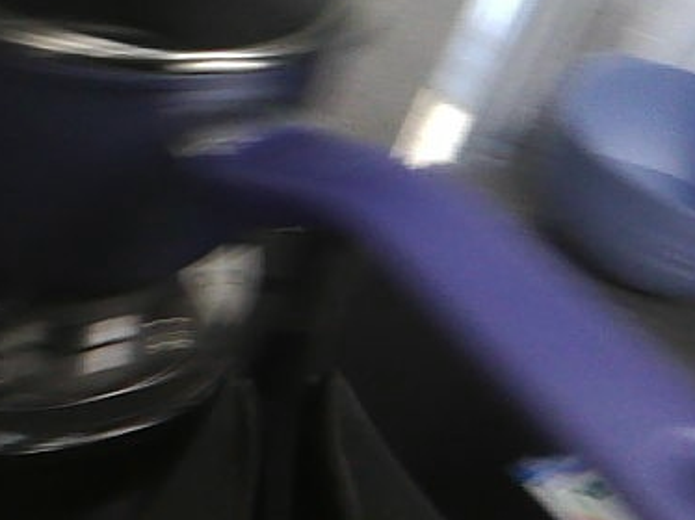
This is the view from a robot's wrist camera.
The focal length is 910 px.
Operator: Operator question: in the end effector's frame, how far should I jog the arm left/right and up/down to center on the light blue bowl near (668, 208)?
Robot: right 16.1 centimetres, down 7.0 centimetres
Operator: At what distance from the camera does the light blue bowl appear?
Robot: 38.0 centimetres
